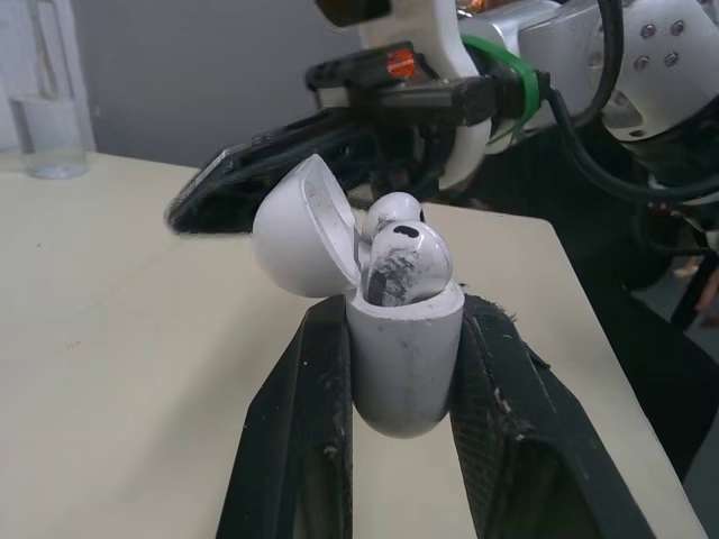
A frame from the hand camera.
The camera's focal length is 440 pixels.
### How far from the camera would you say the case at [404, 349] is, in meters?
0.069m.

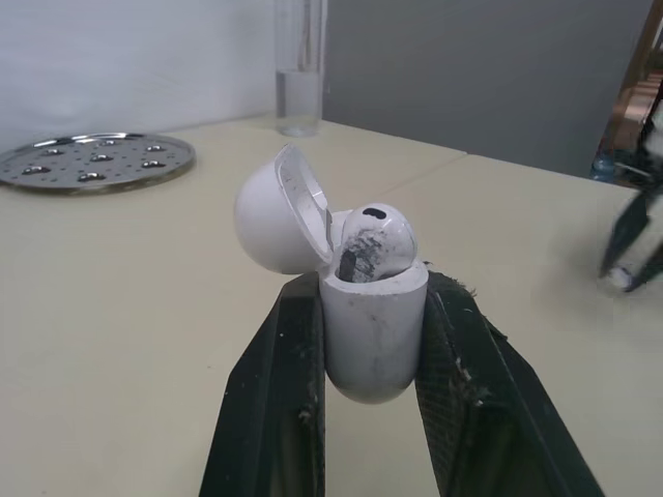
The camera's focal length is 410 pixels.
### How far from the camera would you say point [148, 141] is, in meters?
0.528m.

